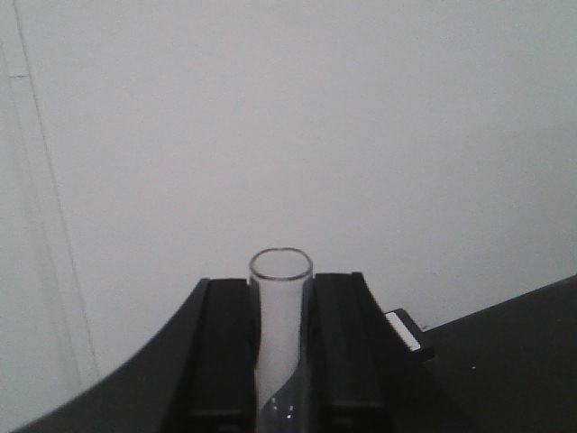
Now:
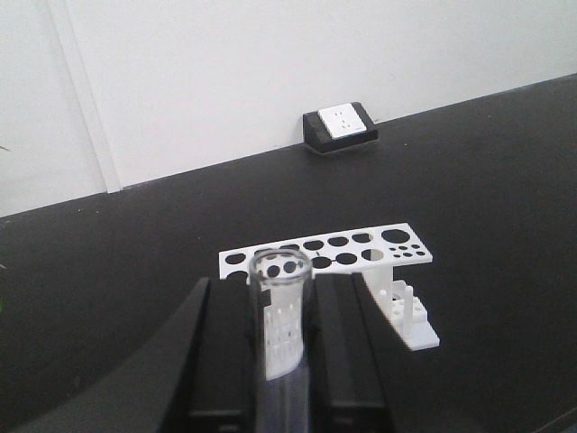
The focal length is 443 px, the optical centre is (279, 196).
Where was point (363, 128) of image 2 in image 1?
[416, 344]
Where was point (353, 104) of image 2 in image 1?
[397, 312]
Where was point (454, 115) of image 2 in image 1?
[516, 317]
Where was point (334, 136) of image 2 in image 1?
hidden
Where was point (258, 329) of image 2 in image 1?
on the gripper
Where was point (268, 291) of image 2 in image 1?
moved
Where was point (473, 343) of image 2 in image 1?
out of view
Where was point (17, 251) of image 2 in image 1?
out of view
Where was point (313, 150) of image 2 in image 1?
hidden
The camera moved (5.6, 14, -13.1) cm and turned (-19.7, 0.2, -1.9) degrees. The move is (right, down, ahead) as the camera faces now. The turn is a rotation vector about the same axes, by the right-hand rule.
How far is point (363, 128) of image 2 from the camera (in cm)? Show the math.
In image 1: (416, 344)
Lens distortion: small
Corrected for the turn = (416, 344) rotated by (19.7, -0.2, 1.9) degrees = (405, 191)
Parallax in y = 191 - 128 = 63 px
Pixels from centre = 191 - 196 = -5 px
Depth = (focal length * move down - pixels from centre * move ahead) / parallax = (443 * 14 - (-5) * (-13.1)) / 63 = (6202 - 65.5) / 63 = 6136.5 / 63 = 97.4 cm
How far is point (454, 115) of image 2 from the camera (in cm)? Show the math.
In image 1: (516, 317)
Lens distortion: small
Corrected for the turn = (516, 317) rotated by (19.7, -0.2, 1.9) degrees = (504, 169)
Parallax in y = 169 - 115 = 54 px
Pixels from centre = 169 - 196 = -27 px
Depth = (focal length * move down - pixels from centre * move ahead) / parallax = (443 * 14 - (-27) * (-13.1)) / 54 = (6202 - 353.7) / 54 = 5848.3 / 54 = 108.3 cm
